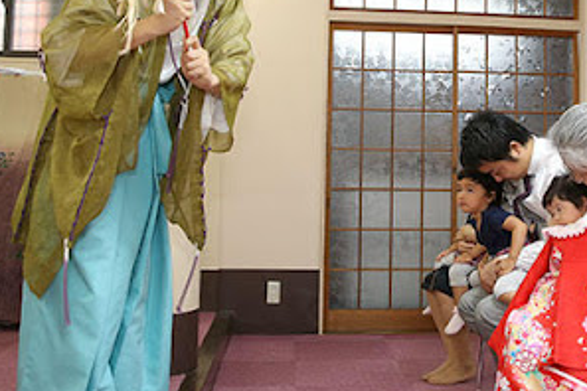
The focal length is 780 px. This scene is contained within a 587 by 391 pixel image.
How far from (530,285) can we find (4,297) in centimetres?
303

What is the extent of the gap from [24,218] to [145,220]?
1.11 ft

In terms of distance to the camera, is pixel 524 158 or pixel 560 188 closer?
pixel 560 188

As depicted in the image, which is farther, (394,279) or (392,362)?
(394,279)

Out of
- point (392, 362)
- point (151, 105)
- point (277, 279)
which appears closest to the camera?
point (151, 105)

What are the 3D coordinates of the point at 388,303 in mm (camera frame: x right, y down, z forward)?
(617, 685, 5090)

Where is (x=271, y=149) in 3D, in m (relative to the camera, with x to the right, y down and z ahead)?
(-0.13, -0.29, 4.94)

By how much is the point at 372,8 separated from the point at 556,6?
4.14ft

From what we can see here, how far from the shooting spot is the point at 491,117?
2955 mm

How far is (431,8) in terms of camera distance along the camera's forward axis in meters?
4.96

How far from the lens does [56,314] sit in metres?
2.29

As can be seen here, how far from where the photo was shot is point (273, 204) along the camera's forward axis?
16.2 ft

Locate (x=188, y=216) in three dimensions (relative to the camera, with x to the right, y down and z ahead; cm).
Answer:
(-29, 5, 232)

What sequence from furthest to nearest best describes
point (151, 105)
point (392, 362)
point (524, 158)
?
1. point (392, 362)
2. point (524, 158)
3. point (151, 105)

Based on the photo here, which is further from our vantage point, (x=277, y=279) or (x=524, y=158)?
(x=277, y=279)

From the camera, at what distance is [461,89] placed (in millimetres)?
5030

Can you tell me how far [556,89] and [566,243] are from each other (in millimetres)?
3100

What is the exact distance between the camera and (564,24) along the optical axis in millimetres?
4963

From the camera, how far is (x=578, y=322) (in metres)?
2.13

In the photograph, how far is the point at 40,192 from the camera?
2305 mm

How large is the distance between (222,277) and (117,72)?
2892 mm

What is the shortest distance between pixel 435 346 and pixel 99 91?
302cm

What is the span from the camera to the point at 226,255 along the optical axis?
496 cm
